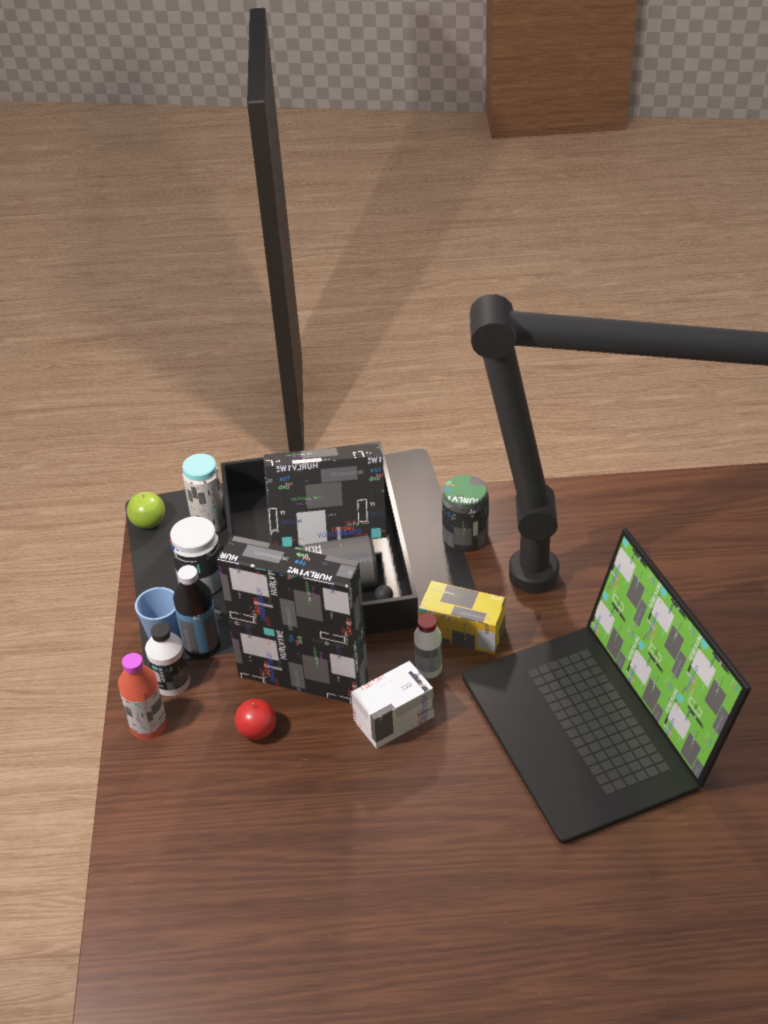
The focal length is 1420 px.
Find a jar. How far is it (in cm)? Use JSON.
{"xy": [204, 489], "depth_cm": 250.7}
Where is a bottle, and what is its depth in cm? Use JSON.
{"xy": [196, 615], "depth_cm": 230.3}
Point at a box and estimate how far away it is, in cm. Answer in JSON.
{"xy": [325, 495], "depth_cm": 243.7}
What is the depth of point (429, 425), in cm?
393.0
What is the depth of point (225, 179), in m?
4.90
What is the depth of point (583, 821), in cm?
210.7
